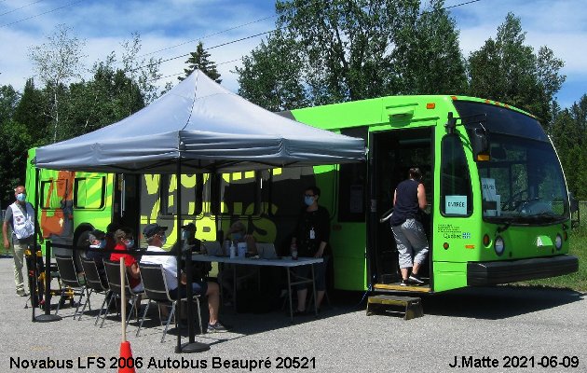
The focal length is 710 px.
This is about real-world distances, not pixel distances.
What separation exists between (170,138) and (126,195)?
23.8ft

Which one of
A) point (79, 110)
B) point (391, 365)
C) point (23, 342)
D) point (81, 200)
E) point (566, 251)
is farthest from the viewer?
point (79, 110)

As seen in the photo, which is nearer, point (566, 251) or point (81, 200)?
point (566, 251)

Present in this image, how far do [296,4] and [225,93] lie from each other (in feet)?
87.2

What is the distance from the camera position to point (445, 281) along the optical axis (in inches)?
363

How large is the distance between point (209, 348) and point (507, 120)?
526cm

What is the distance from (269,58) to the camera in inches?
1421

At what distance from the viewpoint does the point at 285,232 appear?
1098 centimetres

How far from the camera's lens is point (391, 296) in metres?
9.94

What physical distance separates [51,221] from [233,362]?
1195 centimetres

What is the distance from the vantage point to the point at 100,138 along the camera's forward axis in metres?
8.79

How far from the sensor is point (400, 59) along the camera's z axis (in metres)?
34.8

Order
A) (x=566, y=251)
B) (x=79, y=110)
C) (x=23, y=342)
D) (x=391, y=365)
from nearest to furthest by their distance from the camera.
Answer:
(x=391, y=365)
(x=23, y=342)
(x=566, y=251)
(x=79, y=110)

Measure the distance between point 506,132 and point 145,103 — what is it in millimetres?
27881

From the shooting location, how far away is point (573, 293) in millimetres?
11914

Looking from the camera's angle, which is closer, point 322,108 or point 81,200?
point 322,108

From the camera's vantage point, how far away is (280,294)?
10766mm

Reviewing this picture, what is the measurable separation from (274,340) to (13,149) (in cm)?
4534

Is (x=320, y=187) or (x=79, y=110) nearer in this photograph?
(x=320, y=187)

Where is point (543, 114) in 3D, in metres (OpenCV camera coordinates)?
(19.34, -5.58, 55.09)

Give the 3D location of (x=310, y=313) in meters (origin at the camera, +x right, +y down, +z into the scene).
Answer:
(0.24, 1.80, 10.07)

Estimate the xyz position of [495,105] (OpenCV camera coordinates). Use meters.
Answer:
(2.84, -1.13, 10.02)

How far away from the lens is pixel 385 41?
3472cm
